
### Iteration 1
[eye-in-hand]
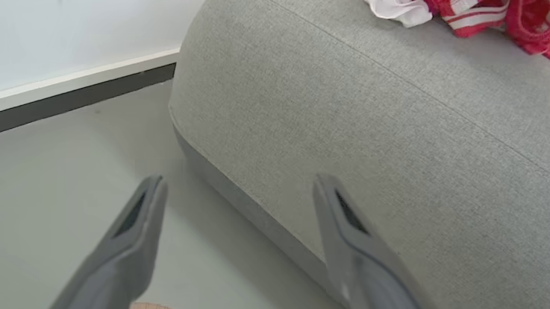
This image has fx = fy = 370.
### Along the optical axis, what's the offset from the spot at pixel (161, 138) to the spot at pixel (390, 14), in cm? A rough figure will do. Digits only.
-27


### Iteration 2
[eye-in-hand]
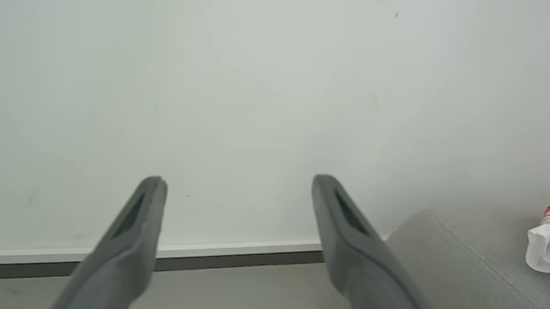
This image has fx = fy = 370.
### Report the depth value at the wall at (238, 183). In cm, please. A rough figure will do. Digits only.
74

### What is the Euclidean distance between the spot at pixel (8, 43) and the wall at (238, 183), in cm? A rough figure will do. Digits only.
46

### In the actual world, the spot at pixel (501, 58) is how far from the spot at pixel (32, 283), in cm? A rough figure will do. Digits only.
108

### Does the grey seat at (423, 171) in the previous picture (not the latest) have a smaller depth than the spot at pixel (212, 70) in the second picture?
Yes.

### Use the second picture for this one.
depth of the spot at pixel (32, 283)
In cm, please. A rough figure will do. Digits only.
65

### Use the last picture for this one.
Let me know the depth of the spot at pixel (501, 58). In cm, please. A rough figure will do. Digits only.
83

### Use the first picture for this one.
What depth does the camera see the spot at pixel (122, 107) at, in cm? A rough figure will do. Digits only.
66

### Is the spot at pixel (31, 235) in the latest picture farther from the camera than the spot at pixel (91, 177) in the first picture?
Yes.

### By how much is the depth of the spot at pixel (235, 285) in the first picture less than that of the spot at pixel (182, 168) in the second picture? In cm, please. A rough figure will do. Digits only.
19

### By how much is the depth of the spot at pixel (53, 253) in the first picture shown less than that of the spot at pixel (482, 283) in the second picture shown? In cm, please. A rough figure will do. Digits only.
9

